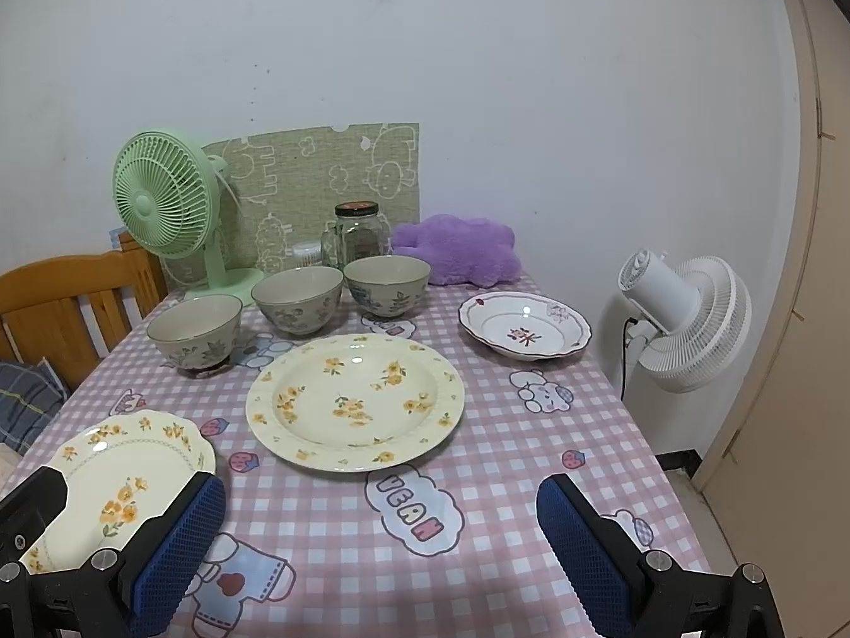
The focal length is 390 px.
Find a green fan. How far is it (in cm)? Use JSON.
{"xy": [168, 189], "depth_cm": 44.5}
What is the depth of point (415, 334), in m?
0.51
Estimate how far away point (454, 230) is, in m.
0.62
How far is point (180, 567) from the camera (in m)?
0.08
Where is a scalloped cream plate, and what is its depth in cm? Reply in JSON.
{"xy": [350, 403], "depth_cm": 39.0}
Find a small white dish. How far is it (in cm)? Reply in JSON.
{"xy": [525, 326], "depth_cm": 50.8}
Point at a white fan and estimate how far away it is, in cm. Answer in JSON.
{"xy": [697, 307], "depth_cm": 52.5}
